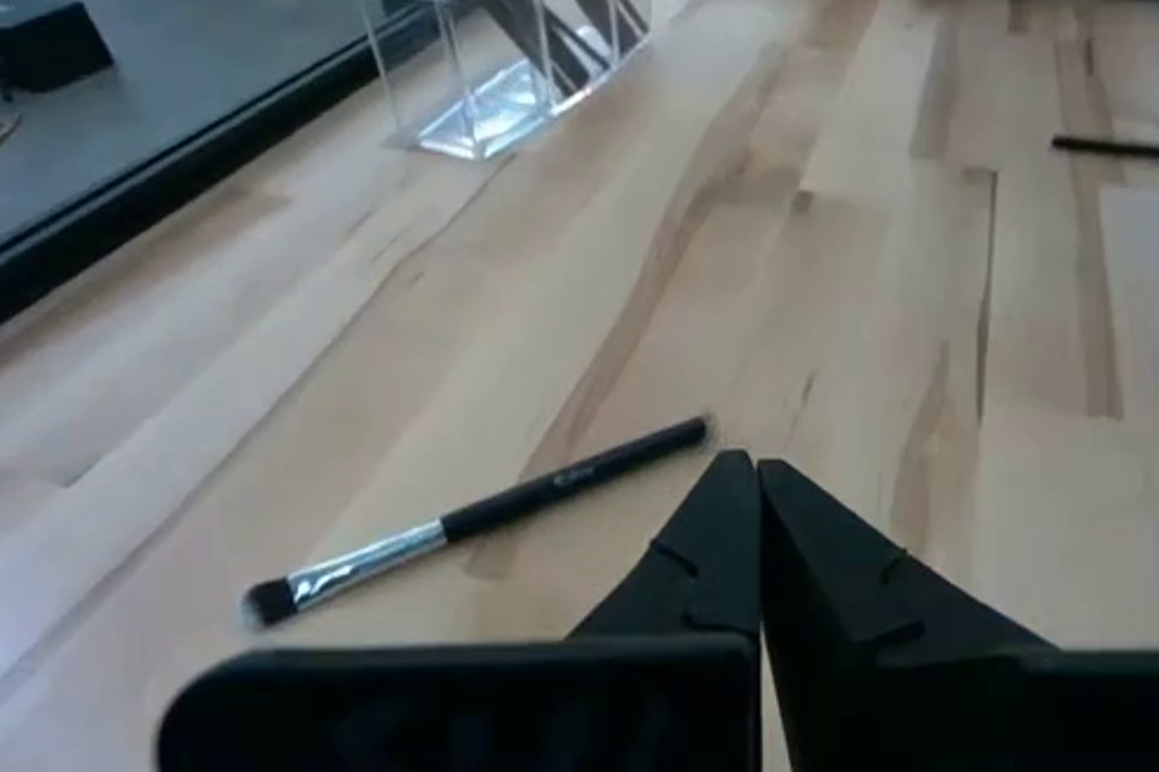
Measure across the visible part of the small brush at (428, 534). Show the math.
True size ≈ 13.7 cm
Opposite edges: (243, 614), (705, 417)
Size in the image = √((705 − 243)² + (614 − 417)²) = 502 px
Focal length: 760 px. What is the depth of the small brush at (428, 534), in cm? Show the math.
Depth = focal length × true size ÷ size in the image = 760 × 13.7 ÷ 502 = 20.7 cm
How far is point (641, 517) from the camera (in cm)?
21.9
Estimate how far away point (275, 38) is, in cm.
283.4
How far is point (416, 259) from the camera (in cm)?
31.6
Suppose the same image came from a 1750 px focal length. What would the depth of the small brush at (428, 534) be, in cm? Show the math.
Depth = focal length × true size ÷ size in the image = 1750 × 13.7 ÷ 502 = 47.8 cm
